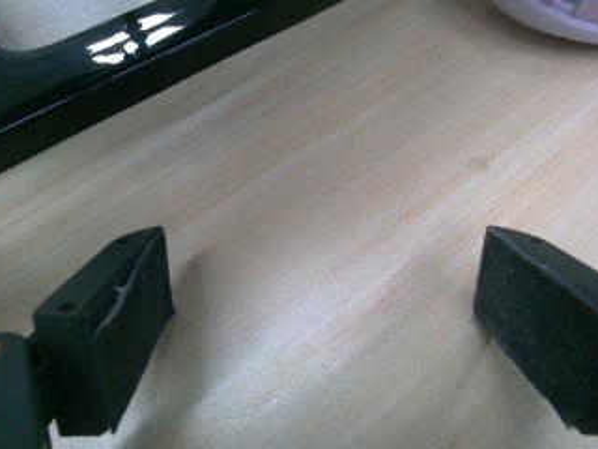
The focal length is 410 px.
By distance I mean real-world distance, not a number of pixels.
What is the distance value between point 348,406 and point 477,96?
111 mm

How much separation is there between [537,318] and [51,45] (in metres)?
0.155

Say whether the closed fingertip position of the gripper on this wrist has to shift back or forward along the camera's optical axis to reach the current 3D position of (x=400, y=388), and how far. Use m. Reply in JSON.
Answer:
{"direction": "back", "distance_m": 0.018}

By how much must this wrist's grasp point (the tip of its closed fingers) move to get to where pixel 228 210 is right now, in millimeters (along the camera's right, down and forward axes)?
(-26, -12, 3)

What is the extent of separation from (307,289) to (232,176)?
42 millimetres

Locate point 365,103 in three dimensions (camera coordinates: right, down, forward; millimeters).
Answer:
(22, -41, 139)

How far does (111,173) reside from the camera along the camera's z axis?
0.400 feet

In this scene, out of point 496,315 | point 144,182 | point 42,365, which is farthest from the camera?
point 144,182

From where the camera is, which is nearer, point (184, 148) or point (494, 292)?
point (494, 292)

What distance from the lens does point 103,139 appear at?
0.128 m

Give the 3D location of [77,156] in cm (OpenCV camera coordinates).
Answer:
(-7.0, -2.1, 12.4)

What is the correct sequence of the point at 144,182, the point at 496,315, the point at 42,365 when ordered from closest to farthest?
the point at 42,365 → the point at 496,315 → the point at 144,182

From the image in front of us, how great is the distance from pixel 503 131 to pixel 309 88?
66mm

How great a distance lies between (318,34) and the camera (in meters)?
0.156

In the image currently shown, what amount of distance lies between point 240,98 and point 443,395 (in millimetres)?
108

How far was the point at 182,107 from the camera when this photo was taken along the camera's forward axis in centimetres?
13.5

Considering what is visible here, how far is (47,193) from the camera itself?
0.118 metres

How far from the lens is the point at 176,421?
0.090 meters

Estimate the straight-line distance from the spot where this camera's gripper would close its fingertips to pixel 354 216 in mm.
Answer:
15

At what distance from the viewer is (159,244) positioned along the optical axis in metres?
0.086

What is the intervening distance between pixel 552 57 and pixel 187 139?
0.449ft

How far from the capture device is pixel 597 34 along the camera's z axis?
146 mm

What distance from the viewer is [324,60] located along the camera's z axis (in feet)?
0.488

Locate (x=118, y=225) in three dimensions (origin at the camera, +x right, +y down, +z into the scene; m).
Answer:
(-0.051, 0.000, 0.113)

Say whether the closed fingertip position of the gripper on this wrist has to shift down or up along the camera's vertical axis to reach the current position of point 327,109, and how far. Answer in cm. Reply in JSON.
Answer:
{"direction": "up", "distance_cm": 4.6}

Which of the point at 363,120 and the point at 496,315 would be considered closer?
the point at 496,315

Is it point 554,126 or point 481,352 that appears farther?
point 554,126
